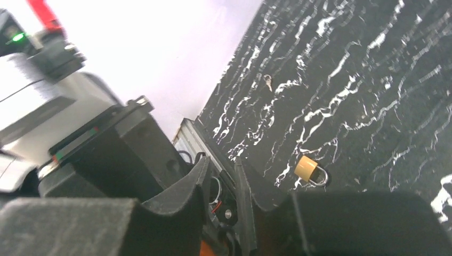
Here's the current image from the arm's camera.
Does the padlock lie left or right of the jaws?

right

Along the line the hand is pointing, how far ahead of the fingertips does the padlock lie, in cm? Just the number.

11.9

